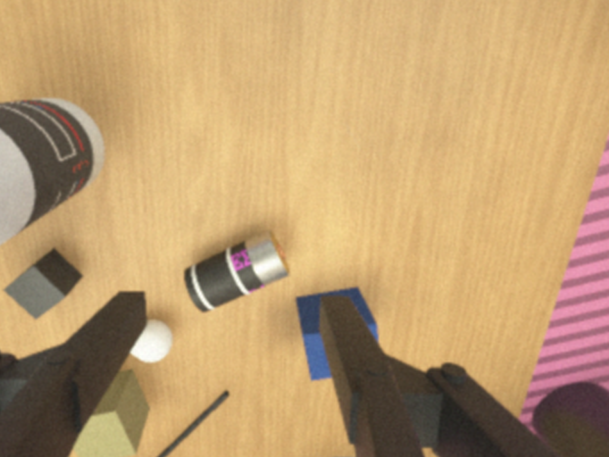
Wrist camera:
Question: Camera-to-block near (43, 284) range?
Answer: 18.2 centimetres.

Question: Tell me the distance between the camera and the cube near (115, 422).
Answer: 20.6 centimetres.

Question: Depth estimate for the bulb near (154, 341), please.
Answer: 20.5 centimetres.

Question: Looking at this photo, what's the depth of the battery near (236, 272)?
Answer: 19.1 centimetres.

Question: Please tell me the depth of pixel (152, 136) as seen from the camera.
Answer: 18.5 centimetres.

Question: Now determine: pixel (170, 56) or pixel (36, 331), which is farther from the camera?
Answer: Pixel (36, 331).

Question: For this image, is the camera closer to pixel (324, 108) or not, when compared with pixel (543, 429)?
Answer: Yes.

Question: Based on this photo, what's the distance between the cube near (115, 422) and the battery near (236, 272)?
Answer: 11.2 centimetres.

